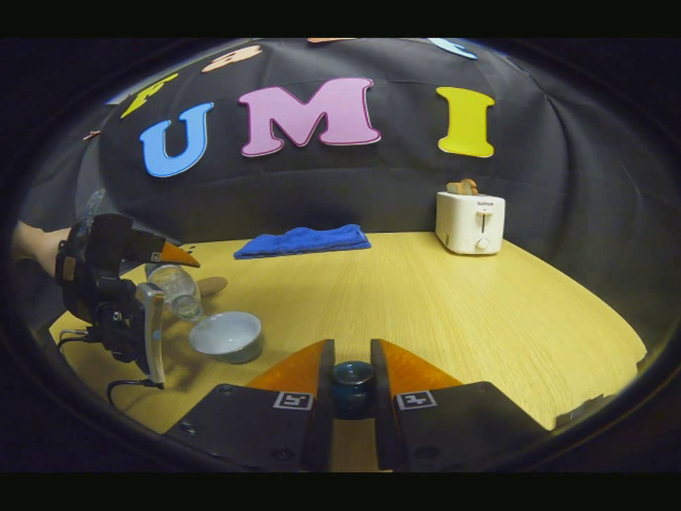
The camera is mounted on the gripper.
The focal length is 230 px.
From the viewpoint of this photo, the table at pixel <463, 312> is 0.276 meters away.
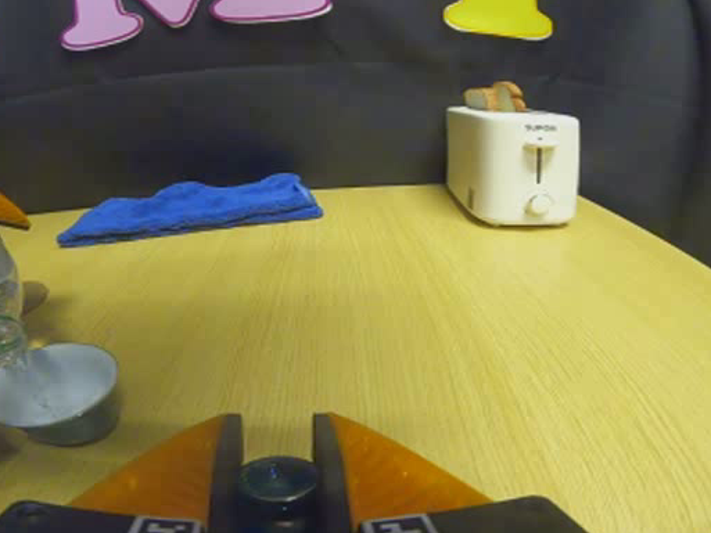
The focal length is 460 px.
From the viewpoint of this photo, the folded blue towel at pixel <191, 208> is 0.579 meters away.
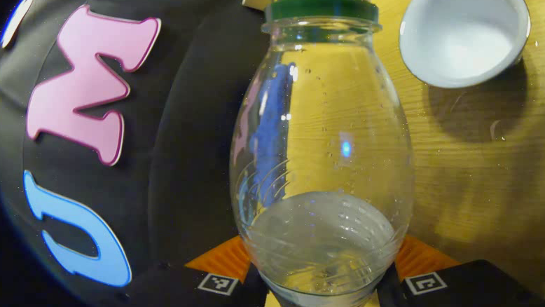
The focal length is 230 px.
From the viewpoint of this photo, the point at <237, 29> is 0.487 meters away.
